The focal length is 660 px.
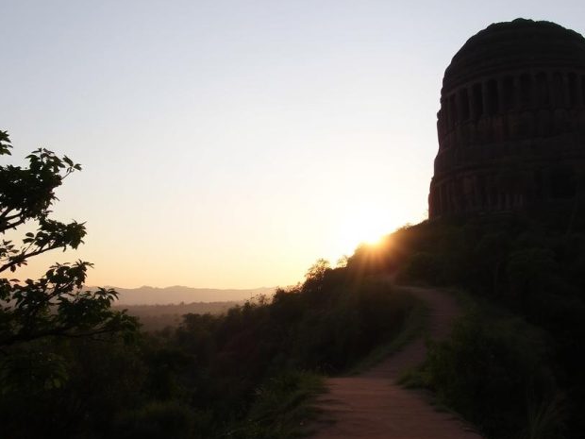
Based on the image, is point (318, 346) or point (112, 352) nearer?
point (112, 352)

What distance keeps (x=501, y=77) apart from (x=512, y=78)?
0.68 metres

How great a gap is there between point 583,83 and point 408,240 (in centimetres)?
1479

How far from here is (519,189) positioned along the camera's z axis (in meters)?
36.3

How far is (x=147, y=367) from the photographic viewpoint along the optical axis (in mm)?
17763

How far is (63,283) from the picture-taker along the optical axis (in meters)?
6.36

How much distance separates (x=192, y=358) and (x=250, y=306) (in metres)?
10.9

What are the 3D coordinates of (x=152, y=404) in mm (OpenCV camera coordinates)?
(-3055, 4061, 14714)

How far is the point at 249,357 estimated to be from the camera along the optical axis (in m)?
27.4

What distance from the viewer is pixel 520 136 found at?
126ft

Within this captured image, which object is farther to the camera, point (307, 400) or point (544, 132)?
point (544, 132)

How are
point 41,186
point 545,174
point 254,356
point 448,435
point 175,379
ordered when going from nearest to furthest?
point 41,186
point 448,435
point 175,379
point 254,356
point 545,174

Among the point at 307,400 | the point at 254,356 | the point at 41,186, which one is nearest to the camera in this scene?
the point at 41,186

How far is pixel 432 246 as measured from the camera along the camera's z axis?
3508cm

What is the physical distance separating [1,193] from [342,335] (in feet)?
49.6

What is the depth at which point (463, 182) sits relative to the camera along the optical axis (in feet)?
130

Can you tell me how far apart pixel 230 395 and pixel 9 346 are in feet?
53.5

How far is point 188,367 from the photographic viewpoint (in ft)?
82.4

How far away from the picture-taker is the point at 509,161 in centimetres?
3744

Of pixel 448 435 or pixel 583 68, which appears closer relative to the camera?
pixel 448 435

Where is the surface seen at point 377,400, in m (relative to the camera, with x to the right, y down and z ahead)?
(1.40, 2.97, 10.71)

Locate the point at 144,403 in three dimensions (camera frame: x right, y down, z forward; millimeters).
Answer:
(-3483, 4370, 15928)

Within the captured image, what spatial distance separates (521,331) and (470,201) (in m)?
23.2
